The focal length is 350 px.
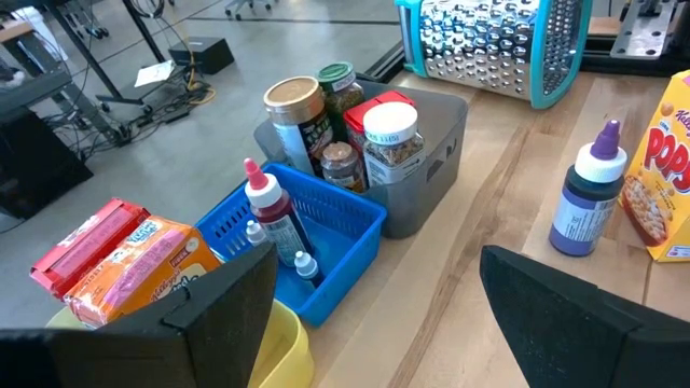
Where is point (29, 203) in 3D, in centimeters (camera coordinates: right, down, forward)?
(-186.0, 3.5, 201.9)

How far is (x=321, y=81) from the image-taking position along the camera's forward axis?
14.25 inches

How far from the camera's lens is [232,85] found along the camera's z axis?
2.78 meters

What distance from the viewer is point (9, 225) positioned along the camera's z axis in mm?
2057

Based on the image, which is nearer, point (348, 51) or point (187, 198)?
point (187, 198)

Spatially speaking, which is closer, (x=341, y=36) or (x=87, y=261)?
(x=87, y=261)

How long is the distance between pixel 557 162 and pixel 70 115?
2.96 meters

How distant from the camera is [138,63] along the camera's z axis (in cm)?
343.0

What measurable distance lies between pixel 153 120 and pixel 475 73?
2.74 m

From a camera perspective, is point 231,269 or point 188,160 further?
point 188,160

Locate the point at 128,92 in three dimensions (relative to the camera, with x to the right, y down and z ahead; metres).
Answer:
(-1.857, -0.890, 2.931)

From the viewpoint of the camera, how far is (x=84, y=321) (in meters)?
0.21

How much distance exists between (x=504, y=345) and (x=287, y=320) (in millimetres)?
157

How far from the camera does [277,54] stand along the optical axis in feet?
9.96

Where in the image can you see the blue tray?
(313, 248)

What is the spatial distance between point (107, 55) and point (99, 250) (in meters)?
4.45

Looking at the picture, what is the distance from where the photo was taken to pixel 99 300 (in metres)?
0.20

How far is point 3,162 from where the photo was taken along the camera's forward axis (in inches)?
73.47
